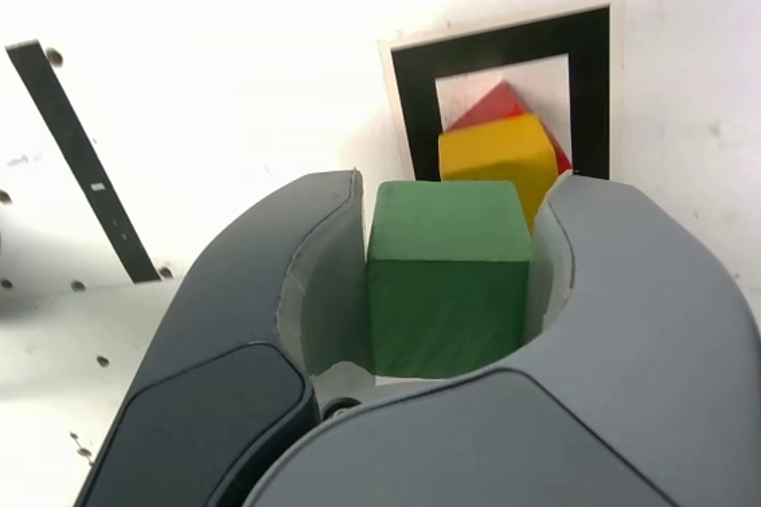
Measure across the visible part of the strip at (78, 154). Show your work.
Actual size ≈ 14.9 cm
Endpoints: (20, 43), (145, 281)
Size in the image = √((145 - 20)² + (281 - 43)²) = 269 px
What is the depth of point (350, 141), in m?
0.271
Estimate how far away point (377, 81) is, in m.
0.254
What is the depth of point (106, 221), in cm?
31.2
